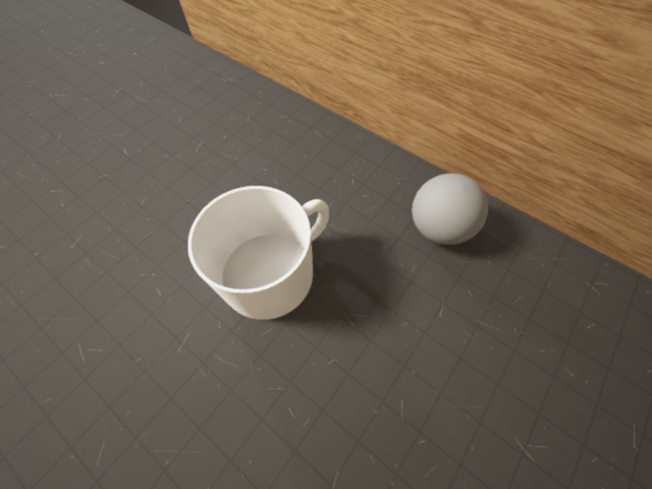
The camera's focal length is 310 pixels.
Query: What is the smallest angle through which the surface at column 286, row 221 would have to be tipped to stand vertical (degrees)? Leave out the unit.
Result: 1
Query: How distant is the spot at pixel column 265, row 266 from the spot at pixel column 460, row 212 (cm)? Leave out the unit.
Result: 18.4
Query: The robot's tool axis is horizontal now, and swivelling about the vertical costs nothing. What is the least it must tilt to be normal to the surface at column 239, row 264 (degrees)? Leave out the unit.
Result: 90
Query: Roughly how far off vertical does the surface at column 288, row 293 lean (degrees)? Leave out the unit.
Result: 1
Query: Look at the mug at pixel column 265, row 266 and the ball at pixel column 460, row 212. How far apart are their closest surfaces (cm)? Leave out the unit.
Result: 8.0
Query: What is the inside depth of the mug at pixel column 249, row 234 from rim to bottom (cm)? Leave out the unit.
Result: 7.5
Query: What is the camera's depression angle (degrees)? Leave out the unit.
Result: 62
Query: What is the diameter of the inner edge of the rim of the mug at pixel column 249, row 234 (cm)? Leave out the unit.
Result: 8.6
